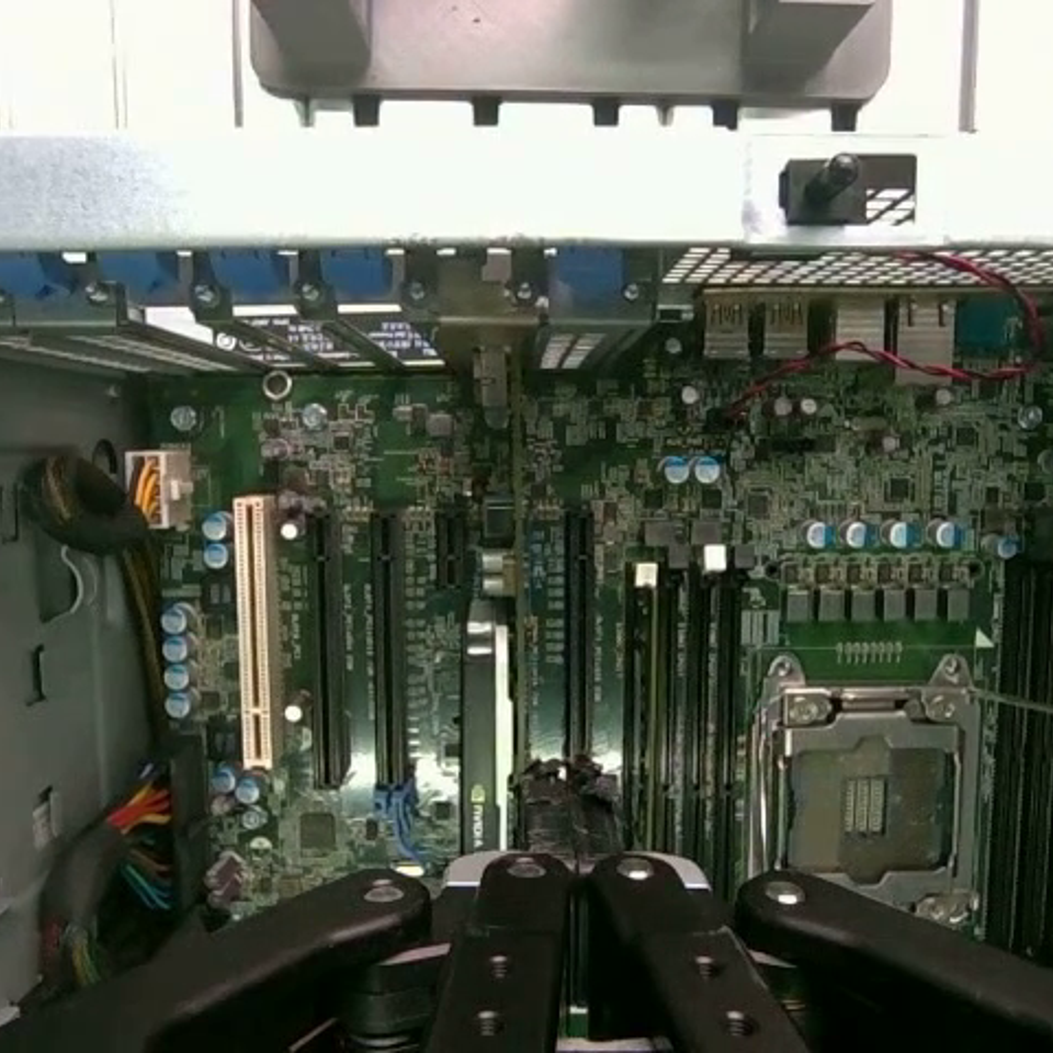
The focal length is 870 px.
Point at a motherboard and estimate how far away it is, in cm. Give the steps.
Pixel: (395, 659)
Edges: (167, 659), (1006, 612)
Apparent size = sqrt((1006 - 167)^2 + (659 - 612)^2) = 840 px
Physical size: about 27.2 cm
Distance from the camera = focal length * physical size / apparent size = 870 * 27.2 / 840 = 28.2 cm
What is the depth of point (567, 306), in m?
0.164
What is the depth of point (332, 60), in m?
0.272
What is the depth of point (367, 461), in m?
0.275
